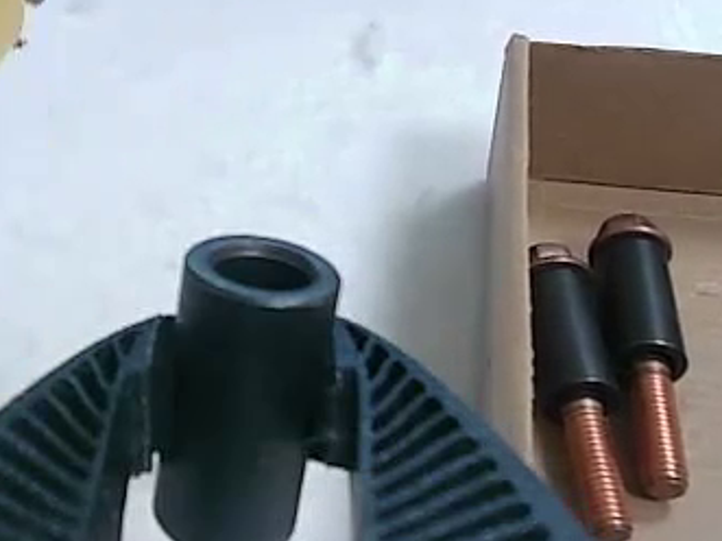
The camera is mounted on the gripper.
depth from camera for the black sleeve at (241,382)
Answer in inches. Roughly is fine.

5

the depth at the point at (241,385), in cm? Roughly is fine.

12

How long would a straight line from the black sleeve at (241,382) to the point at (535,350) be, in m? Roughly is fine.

0.15

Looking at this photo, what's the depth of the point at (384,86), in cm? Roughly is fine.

35

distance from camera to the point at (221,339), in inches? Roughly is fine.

5

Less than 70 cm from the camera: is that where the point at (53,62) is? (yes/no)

yes

